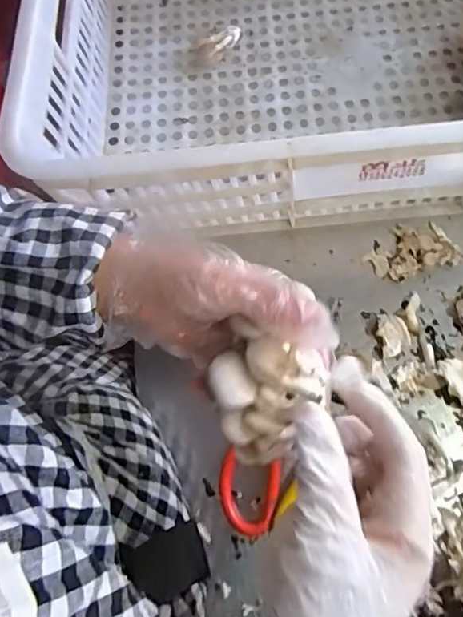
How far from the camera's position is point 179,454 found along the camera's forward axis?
1.750 ft

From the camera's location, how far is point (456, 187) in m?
0.453

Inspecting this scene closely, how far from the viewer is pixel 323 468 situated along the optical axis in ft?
0.914

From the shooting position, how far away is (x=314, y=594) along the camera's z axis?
0.266 metres

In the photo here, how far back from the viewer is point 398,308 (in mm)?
503

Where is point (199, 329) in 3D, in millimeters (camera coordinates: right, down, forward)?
(-18, 6, 357)

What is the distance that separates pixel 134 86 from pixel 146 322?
0.356 metres

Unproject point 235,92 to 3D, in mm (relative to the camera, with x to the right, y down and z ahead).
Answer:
(6, -250, 560)

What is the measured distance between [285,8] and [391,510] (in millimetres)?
544

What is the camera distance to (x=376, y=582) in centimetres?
26.5

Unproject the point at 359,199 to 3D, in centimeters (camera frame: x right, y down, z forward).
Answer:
(12.0, -10.5, 46.7)

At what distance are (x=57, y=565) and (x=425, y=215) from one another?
41.4 centimetres

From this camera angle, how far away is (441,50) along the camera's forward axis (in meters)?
0.537

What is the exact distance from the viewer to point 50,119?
44.2 centimetres

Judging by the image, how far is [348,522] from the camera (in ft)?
0.892
